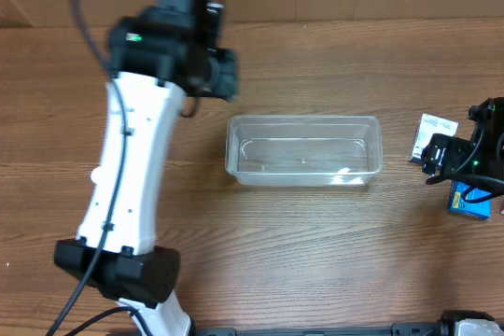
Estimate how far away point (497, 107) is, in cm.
56.7
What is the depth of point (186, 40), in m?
0.438
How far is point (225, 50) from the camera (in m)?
0.604
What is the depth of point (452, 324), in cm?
68.6
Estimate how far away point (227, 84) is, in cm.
60.7
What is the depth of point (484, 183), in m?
0.609
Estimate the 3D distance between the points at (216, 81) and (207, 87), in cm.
1.7
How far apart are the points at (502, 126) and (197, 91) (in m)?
0.420
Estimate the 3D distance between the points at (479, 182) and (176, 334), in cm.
50.3
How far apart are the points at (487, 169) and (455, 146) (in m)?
0.081
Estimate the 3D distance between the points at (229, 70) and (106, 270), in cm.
30.8
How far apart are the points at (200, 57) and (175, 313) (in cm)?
37.6
